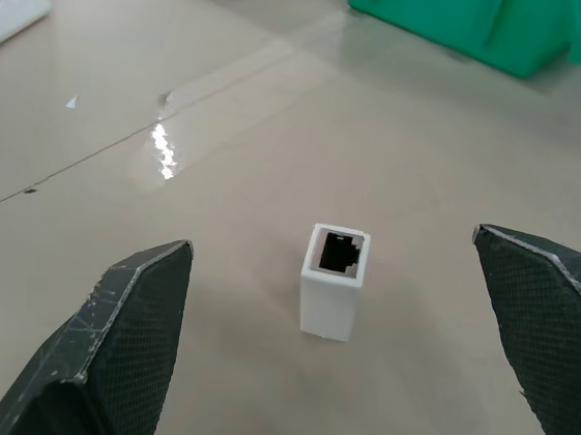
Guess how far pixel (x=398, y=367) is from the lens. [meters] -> 0.113 m
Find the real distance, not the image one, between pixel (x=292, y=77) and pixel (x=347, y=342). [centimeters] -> 16.0 cm
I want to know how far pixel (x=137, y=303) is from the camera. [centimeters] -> 6.9 cm
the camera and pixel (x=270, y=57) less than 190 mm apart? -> nope
